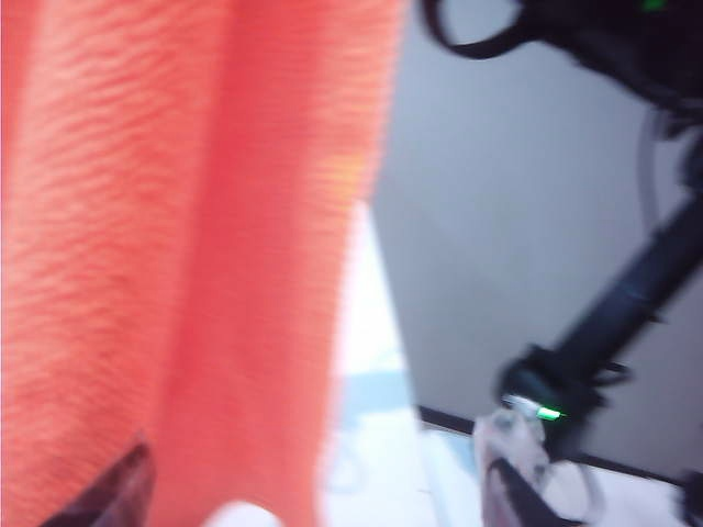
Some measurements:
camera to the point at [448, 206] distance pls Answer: I'd estimate 1018 mm.
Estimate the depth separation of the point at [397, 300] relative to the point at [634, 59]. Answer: It's 866 mm deeper.
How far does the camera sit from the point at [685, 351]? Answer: 1214 mm, roughly.
